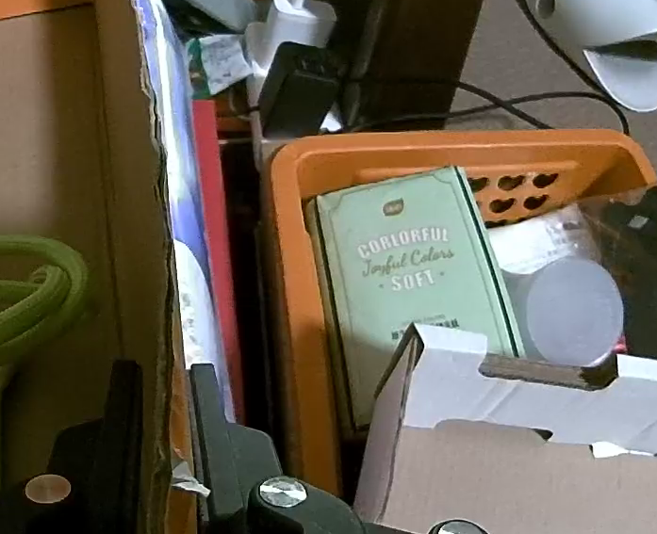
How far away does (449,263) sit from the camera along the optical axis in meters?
0.267

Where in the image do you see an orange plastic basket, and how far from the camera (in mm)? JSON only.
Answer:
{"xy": [297, 262], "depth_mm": 269}

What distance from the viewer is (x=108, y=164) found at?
0.618 ft

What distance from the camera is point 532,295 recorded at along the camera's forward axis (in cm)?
25.7

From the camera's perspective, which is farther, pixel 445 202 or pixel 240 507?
pixel 445 202

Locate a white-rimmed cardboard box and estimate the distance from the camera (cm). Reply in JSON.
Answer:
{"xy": [599, 525], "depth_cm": 21.7}

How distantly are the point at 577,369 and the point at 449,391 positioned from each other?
0.050 meters

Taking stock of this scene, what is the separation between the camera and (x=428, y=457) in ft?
0.727

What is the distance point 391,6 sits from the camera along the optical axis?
1.198 ft

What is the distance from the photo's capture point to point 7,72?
0.694 feet

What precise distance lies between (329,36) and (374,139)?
18.8 cm

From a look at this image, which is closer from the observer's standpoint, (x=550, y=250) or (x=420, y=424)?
(x=420, y=424)

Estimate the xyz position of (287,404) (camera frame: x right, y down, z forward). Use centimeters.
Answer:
(-1.5, 5.8, 24.2)

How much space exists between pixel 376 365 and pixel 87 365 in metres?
0.128

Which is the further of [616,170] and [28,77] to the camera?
[616,170]

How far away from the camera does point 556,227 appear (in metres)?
0.351

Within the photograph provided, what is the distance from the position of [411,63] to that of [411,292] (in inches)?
8.39

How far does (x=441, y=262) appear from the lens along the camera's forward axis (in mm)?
267

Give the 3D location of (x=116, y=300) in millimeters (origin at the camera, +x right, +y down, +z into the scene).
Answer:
(-63, 11, 167)
